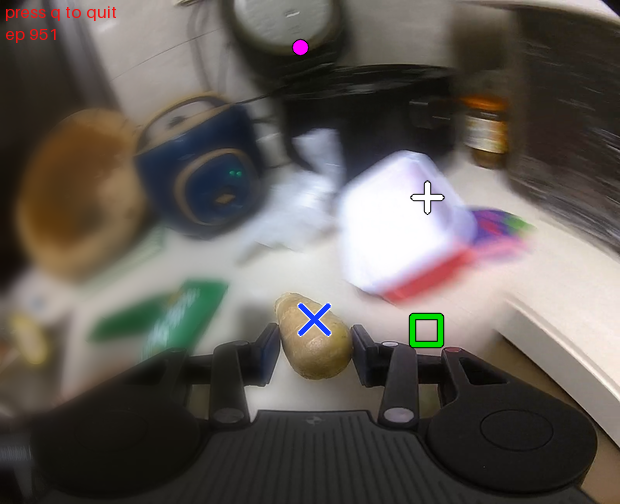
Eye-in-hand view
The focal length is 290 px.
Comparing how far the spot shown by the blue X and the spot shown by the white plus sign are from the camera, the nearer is the spot shown by the blue X.
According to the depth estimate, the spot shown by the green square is 0.245 metres from the camera.
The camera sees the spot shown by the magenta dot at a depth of 0.463 metres.
